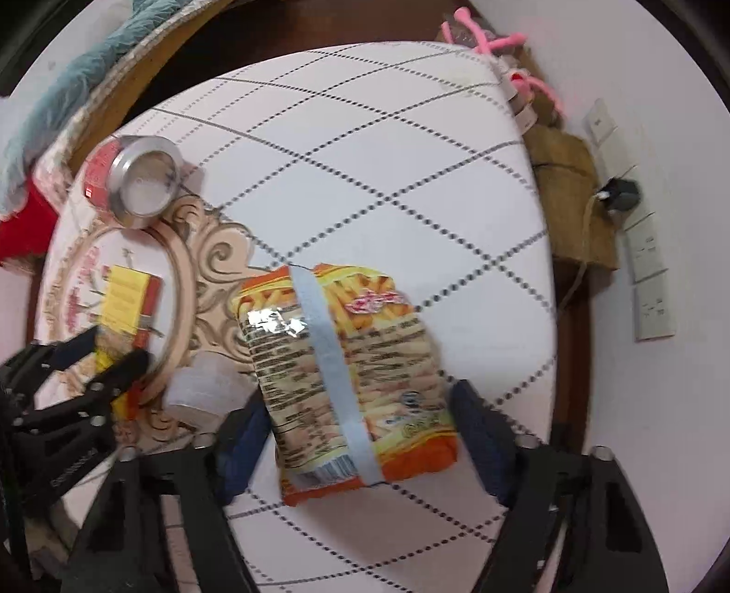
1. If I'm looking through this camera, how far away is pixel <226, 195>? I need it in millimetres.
The distance from the camera to pixel <226, 195> is 160 mm.
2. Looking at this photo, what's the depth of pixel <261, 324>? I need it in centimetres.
Relative to the camera, pixel <261, 324> sits at a depth of 10 cm.
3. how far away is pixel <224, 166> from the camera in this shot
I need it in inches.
Pixel <224, 166> has a depth from the camera of 7 in.
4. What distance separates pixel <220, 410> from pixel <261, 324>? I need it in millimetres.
The estimated distance from pixel <261, 324> to pixel <220, 410> is 45 mm.
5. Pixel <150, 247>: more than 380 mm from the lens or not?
No.
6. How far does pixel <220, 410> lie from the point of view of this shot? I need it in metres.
Measured from the camera, pixel <220, 410> is 0.11 m away.
